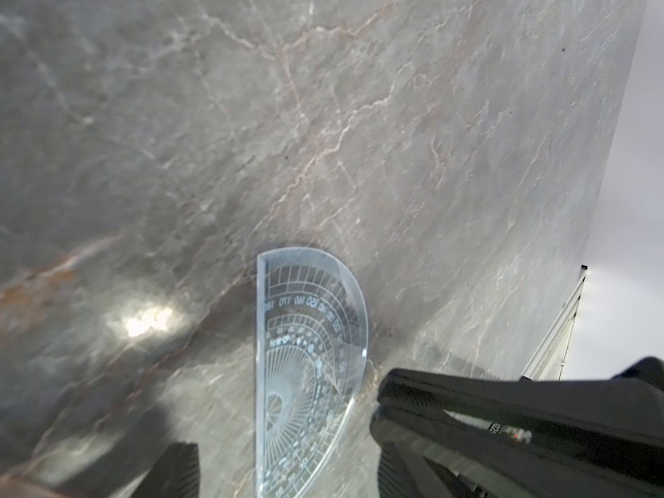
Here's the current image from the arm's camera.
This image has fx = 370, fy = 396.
Lateral shift needed to align the end effector with the bluish protractor seen at <307, 381>? Answer: Looks like 9 mm to the right.
How far forward along the approach axis does the bluish protractor seen at <307, 381> sit relative to the gripper's fingertips? Answer: That'd be 37 mm.
